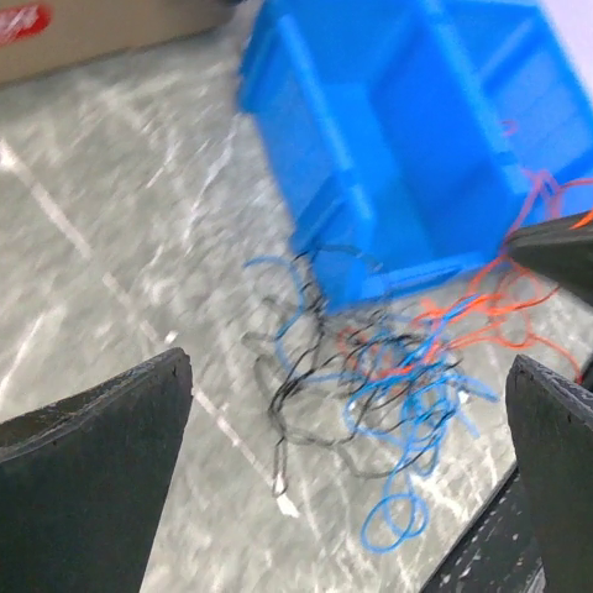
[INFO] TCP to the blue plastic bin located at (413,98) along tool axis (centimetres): 36
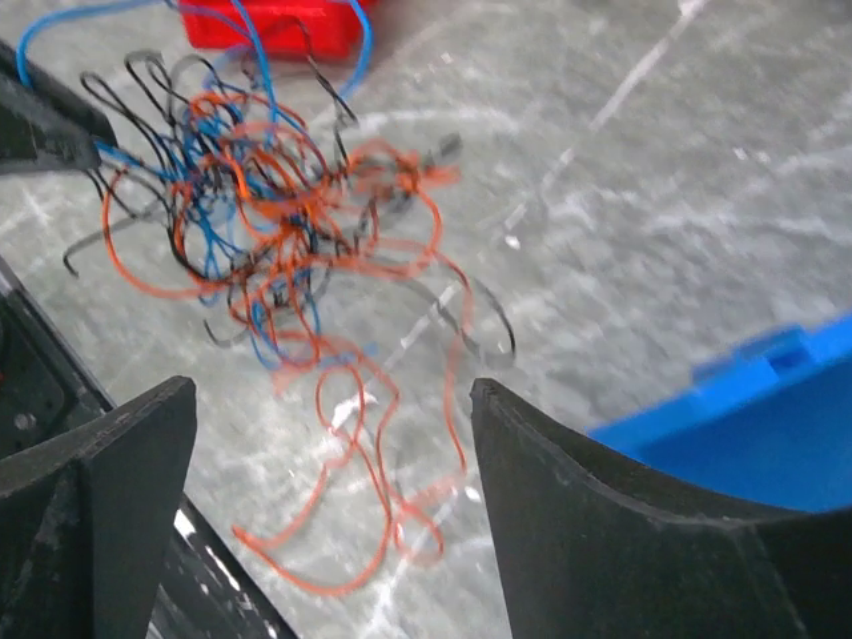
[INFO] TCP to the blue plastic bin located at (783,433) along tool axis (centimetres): 5
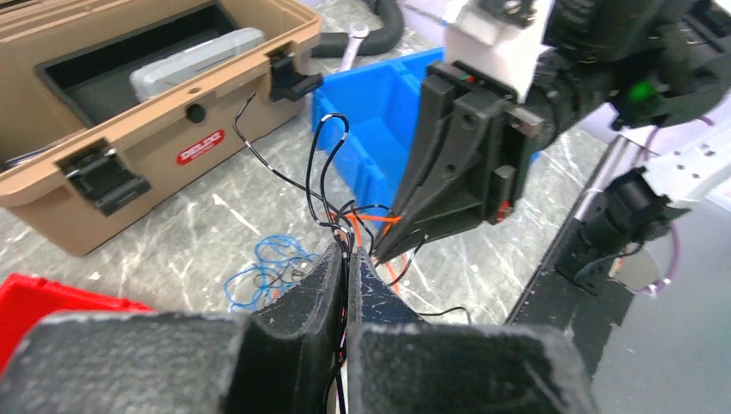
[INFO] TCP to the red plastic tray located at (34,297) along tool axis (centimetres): 9
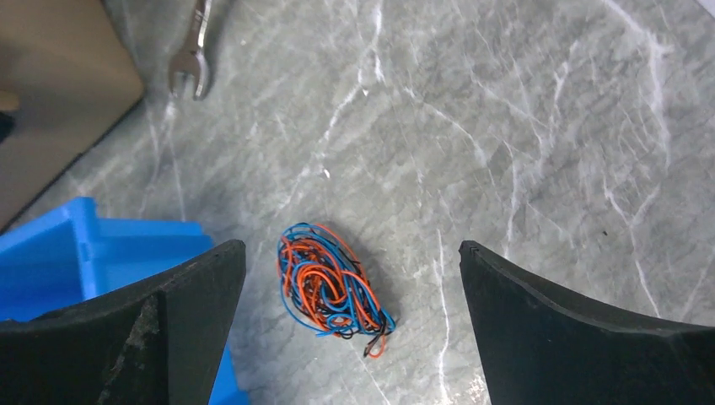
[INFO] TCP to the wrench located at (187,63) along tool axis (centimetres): 24
